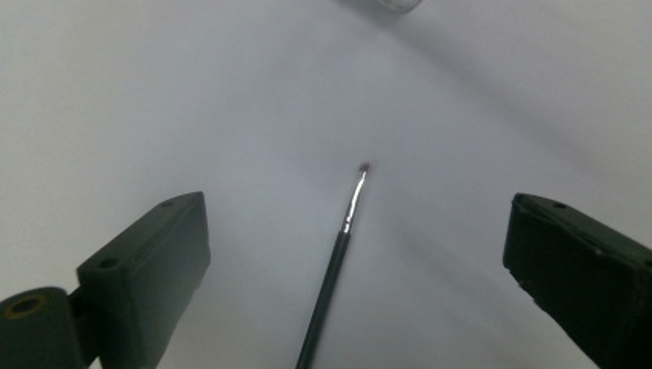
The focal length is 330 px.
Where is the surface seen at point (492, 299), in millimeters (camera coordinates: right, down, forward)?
(72, 49, 142)

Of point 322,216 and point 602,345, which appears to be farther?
point 322,216

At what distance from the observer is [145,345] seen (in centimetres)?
6.5

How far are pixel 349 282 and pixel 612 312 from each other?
0.10 m

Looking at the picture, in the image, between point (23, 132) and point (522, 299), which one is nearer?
point (522, 299)

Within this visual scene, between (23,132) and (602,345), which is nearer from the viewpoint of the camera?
(602,345)

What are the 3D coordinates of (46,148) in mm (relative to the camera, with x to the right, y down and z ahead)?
(-158, -21, 188)

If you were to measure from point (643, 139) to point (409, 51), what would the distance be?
0.11m

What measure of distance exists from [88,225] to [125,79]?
0.279ft

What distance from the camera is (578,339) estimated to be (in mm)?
73

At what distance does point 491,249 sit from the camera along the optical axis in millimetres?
146

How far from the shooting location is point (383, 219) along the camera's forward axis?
0.510 ft

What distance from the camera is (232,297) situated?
156mm

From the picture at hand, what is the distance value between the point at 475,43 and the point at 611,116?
0.07m

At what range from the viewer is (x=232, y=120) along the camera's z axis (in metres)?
0.18

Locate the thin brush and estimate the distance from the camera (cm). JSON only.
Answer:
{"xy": [331, 269], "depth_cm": 15.0}

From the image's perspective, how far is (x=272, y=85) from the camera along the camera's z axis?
0.18m

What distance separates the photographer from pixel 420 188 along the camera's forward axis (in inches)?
6.16
